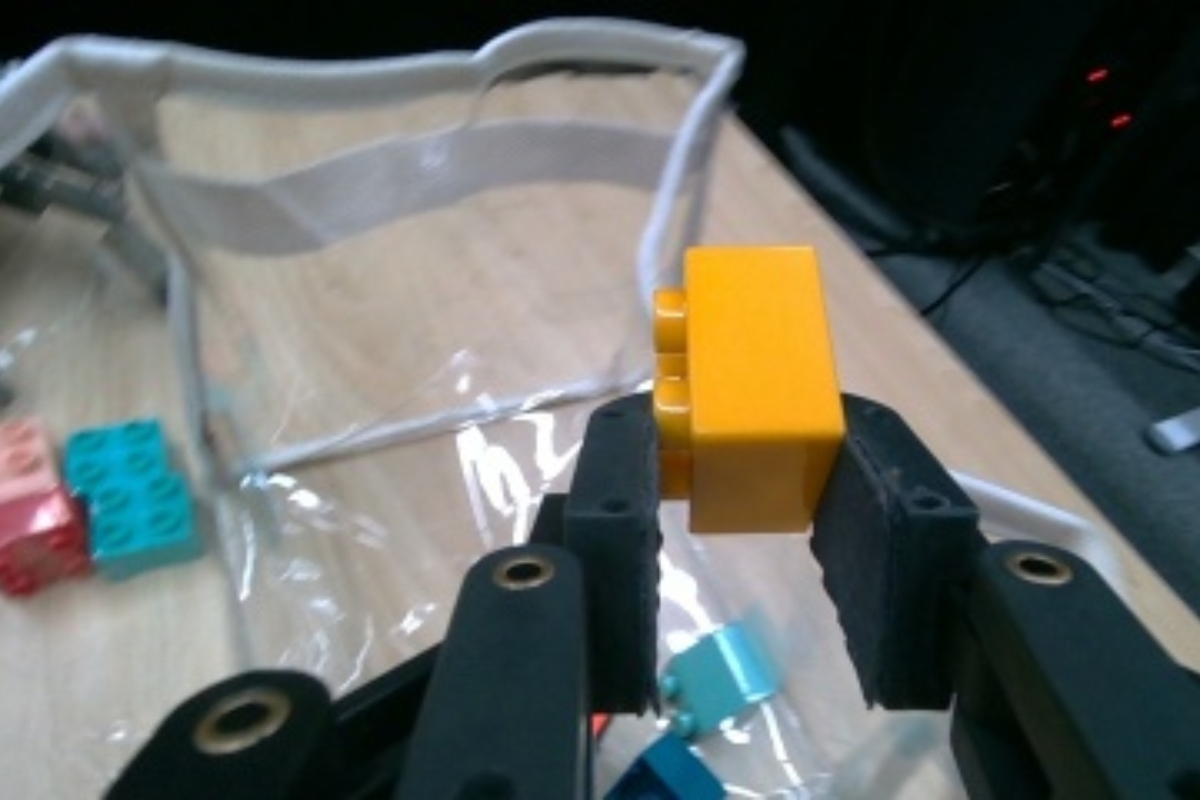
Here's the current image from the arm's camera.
How wide must the gripper open to fit around the orange brick located at (751, 388)? [mm] Digits only.
24
Which has the larger distance to the camera, the orange brick located at (751, 388) or the teal brick located at (721, 668)?
teal brick
Roughly how long would you say the orange brick located at (751, 388) is? [mm] Digits only.
44
Determine the distance from the orange brick located at (751, 388) to the teal brick located at (721, 668). [mm] Digits only.
215
